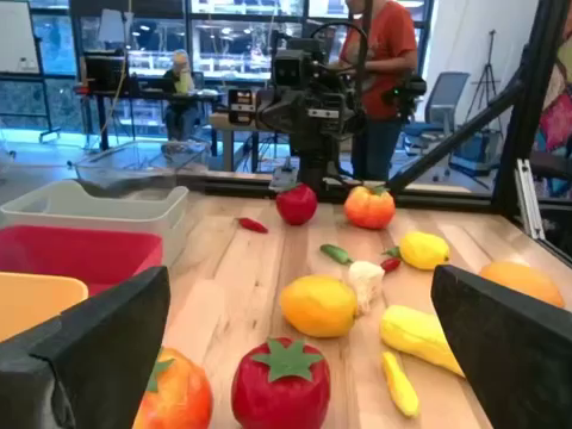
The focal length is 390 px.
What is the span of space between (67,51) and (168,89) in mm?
1260

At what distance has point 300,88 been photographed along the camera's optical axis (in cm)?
57.1

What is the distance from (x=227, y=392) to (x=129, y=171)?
350mm

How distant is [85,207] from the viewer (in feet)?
1.772

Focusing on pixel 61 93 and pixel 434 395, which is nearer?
pixel 434 395

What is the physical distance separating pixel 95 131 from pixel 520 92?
14.737 feet

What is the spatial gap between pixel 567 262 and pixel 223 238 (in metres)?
0.493

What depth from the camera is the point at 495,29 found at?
3887 millimetres

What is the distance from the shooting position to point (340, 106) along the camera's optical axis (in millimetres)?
550

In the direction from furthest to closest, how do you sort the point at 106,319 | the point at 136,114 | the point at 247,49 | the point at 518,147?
the point at 136,114 → the point at 247,49 → the point at 518,147 → the point at 106,319

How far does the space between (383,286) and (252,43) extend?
3.720 meters

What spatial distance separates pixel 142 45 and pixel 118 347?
439.8cm

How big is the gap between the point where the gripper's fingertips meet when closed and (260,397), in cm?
15.4

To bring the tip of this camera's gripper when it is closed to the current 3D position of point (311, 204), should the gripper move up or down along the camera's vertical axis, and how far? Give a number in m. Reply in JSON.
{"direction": "up", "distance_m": 0.036}

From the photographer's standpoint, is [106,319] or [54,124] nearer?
[106,319]

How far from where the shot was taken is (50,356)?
0.190 feet

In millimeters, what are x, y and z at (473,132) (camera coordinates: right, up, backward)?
(331, 144, -699)

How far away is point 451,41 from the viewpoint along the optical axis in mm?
3952

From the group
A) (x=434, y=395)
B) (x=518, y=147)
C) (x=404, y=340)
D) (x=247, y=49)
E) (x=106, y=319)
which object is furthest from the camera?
(x=247, y=49)

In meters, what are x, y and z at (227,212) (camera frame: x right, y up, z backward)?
(-0.105, 0.003, -0.680)

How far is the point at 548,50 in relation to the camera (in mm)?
641

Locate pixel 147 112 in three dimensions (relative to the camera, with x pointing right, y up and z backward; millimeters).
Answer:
(-1489, 1090, -4061)

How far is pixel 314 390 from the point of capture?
23.5cm

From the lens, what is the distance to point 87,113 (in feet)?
13.550

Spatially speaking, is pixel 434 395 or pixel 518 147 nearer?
pixel 434 395

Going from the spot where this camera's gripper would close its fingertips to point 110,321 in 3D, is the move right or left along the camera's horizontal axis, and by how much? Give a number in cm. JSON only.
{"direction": "left", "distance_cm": 3.9}

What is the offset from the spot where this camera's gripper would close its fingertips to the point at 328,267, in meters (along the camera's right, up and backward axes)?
(0.050, -0.049, -0.397)
